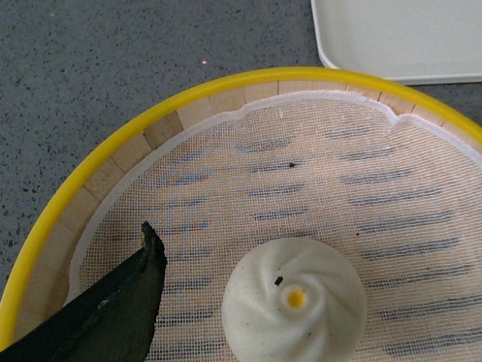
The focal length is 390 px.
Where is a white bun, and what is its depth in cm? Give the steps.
Position in the image: (292, 312)
Endpoints: (229, 279), (357, 343)
Apparent span = √((357 − 229)² + (343 − 279)²) = 143 px
Actual span ≈ 5.4 cm
Depth = focal length × actual span ÷ apparent span = 390 × 5.4 ÷ 143 = 14.7 cm
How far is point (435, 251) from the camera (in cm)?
18.3
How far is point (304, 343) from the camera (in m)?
0.135
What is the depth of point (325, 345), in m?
0.138
